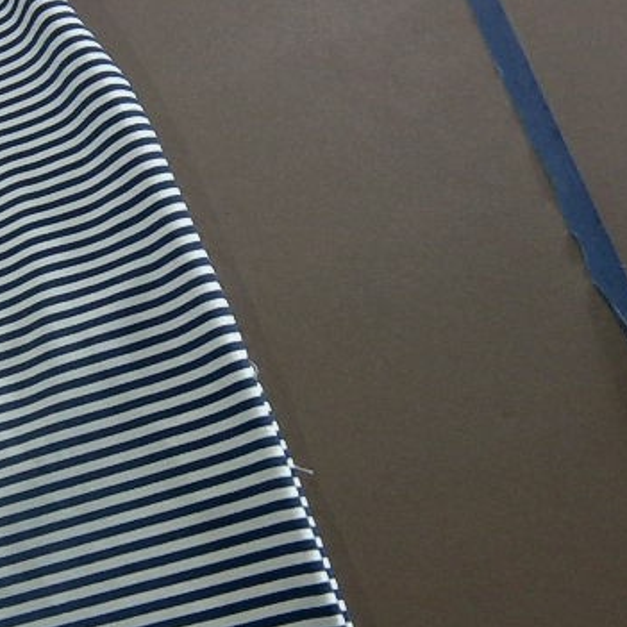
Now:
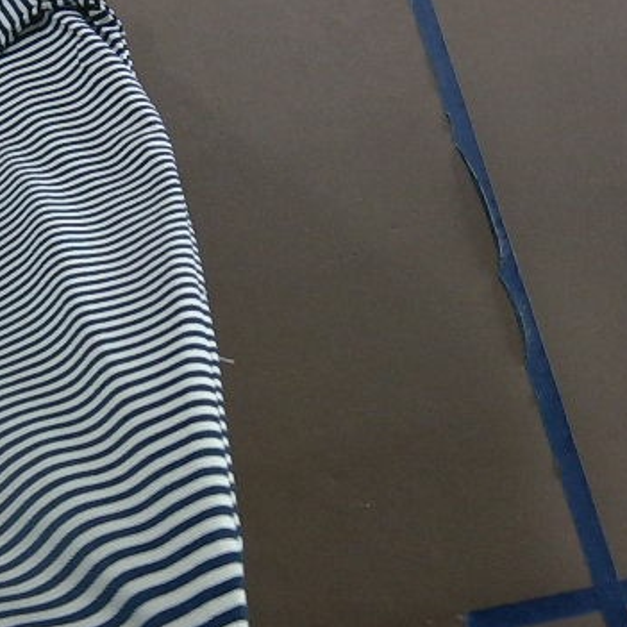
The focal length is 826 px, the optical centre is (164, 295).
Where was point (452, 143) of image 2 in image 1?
[587, 280]
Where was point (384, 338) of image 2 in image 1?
[509, 598]
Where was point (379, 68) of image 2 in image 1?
[462, 173]
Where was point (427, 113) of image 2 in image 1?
[543, 235]
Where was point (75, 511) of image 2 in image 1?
out of view
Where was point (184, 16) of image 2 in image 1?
[180, 120]
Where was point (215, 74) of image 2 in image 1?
[224, 196]
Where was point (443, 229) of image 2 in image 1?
[588, 416]
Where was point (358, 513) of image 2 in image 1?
out of view
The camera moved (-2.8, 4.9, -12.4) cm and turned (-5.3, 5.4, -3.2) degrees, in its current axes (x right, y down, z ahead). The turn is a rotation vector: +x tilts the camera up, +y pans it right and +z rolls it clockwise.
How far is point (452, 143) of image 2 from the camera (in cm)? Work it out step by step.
In image 1: (587, 280)
Lens distortion: small
Corrected for the turn = (587, 280) rotated by (5.3, -5.4, 3.2) degrees = (497, 226)
Shift in y = 226 - 143 = 83 px
Pixels from centre = 226 - 295 = -69 px
Depth = (focal length * move down - pixels from centre * move ahead) / shift = (826 * 4.9 - (-69) * (-12.4)) / 83 = (4047.4 - 855.6) / 83 = 3191.8 / 83 = 38.5 cm
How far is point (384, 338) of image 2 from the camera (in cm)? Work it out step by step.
In image 1: (509, 598)
Lens distortion: small
Corrected for the turn = (509, 598) rotated by (5.3, -5.4, 3.2) degrees = (398, 521)
Shift in y = 521 - 338 = 183 px
Pixels from centre = 521 - 295 = 226 px
Depth = (focal length * move down - pixels from centre * move ahead) / shift = (826 * 4.9 - 226 * (-12.4)) / 183 = (4047.4 - (-2802.4)) / 183 = 6849.8 / 183 = 37.4 cm
